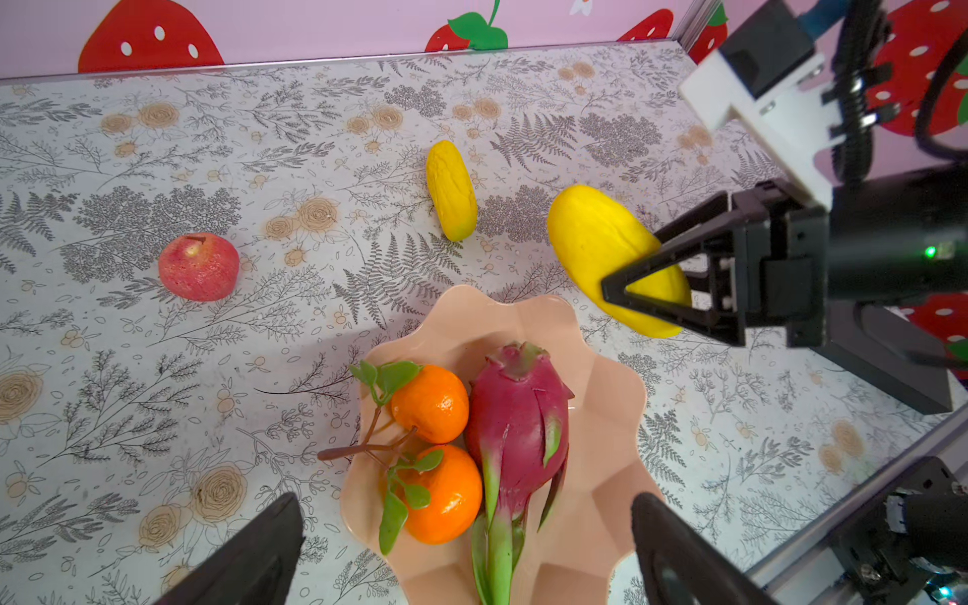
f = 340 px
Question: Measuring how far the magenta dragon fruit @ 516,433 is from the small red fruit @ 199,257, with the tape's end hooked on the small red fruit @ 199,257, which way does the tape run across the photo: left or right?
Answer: right

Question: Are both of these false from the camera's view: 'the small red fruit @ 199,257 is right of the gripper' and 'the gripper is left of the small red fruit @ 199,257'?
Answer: yes

